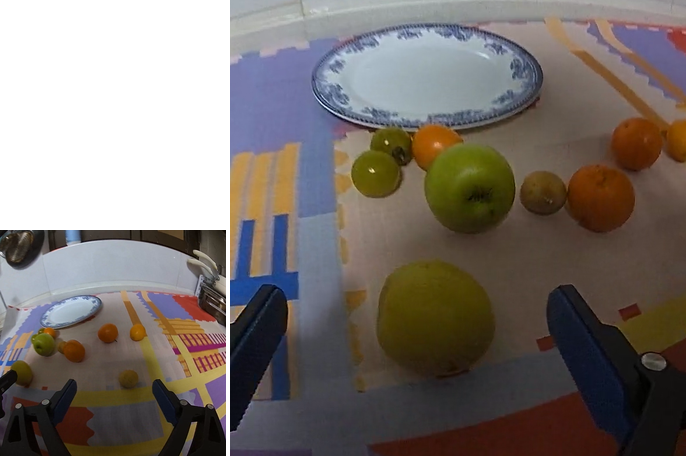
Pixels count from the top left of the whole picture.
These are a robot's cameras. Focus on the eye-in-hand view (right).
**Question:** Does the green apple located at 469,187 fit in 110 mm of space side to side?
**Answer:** Yes.

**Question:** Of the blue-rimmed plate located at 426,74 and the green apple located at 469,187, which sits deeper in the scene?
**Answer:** The blue-rimmed plate.

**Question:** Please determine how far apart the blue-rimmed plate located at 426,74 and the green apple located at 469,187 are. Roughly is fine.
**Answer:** Estimated: 192 mm.

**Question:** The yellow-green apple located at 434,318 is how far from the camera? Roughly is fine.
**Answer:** About 123 mm.

